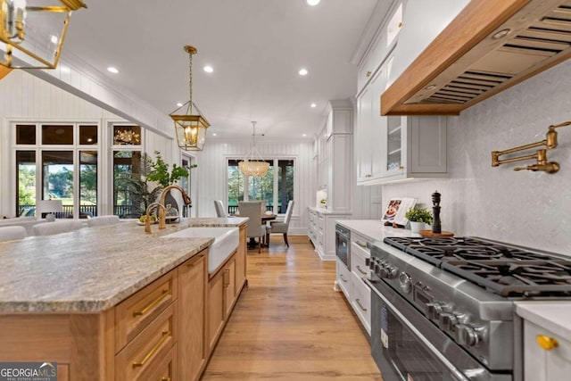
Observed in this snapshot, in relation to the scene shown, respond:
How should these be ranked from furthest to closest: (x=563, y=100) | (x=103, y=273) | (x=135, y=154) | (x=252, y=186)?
(x=252, y=186) > (x=135, y=154) > (x=563, y=100) > (x=103, y=273)

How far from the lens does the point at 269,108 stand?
5.08m

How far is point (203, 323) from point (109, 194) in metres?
5.74

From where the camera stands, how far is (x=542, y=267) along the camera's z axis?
959 millimetres

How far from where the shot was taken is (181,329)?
1.27 metres

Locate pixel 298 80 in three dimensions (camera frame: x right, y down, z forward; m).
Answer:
(0.19, -1.65, 3.84)

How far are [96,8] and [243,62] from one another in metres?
1.53

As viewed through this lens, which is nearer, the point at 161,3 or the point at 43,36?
the point at 43,36

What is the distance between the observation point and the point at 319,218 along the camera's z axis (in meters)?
5.33

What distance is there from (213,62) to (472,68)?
299 centimetres

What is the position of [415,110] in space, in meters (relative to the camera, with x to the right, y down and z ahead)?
(0.91, -0.56, 1.80)

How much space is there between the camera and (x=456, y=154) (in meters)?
1.91

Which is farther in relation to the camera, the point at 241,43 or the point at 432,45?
the point at 241,43

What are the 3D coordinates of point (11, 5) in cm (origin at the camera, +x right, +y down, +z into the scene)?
(-135, -91, 126)

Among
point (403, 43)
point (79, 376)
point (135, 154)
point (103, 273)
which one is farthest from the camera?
point (135, 154)

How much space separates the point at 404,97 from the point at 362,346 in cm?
190

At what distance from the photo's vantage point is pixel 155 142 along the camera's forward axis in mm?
6293

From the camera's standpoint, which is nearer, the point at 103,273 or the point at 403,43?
the point at 103,273

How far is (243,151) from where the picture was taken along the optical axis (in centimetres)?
786

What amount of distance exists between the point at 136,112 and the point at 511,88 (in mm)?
5287

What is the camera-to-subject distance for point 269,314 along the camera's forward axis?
2.62 m

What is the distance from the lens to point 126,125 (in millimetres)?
6250

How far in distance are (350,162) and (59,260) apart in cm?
417
